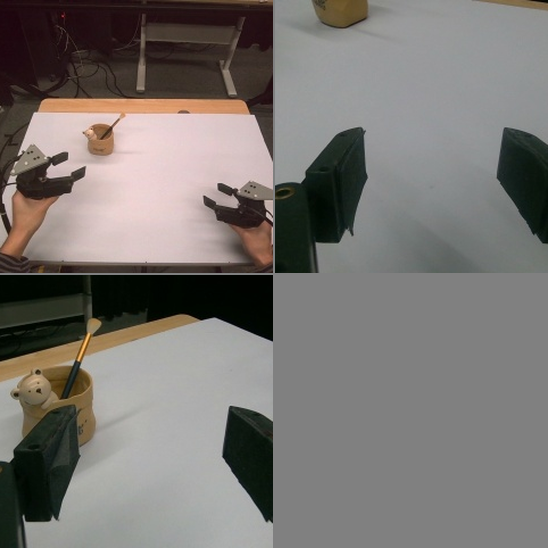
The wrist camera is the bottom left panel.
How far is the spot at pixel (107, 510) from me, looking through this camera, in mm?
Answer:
238 millimetres, roughly.
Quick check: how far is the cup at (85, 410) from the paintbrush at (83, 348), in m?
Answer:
approx 0.072 metres
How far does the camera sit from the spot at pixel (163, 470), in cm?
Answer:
Close to 28.1 centimetres.
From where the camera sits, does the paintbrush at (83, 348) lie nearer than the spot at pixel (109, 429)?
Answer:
yep
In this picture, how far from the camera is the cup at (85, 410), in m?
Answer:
It's about 0.265 metres away.
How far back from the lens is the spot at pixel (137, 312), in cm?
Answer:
Somewhere near 254.5 centimetres.
